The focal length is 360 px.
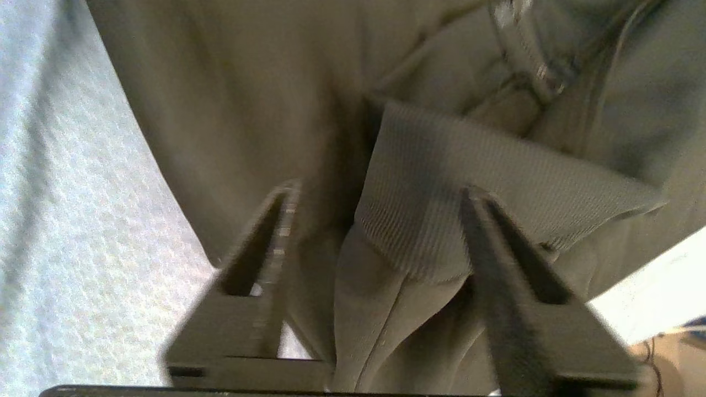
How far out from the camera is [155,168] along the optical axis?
0.197 meters

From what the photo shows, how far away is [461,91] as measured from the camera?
0.201m

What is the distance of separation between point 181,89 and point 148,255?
0.096 metres

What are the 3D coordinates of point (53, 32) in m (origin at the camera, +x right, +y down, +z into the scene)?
(-0.147, -0.083, 0.174)

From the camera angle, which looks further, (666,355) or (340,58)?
(666,355)

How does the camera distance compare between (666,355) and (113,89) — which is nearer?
(113,89)

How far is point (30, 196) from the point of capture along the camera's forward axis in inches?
6.97

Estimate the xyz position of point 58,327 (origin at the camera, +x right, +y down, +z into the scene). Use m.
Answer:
(-0.156, 0.066, 0.186)

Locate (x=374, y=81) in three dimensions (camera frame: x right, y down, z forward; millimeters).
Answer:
(11, -65, 194)

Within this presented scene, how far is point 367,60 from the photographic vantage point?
192mm

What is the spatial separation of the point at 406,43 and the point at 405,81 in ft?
0.072

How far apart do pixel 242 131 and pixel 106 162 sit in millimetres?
78

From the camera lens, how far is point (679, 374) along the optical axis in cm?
113.3

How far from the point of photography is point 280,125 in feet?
0.597

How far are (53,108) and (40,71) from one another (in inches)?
0.69

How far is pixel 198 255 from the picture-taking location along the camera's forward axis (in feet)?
0.677

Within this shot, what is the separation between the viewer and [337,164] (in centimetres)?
19.4

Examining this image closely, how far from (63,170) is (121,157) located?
0.027 meters

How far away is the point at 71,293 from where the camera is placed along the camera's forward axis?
7.36 inches

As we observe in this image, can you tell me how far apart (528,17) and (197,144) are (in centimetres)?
19.9

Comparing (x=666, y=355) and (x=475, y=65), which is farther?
(x=666, y=355)
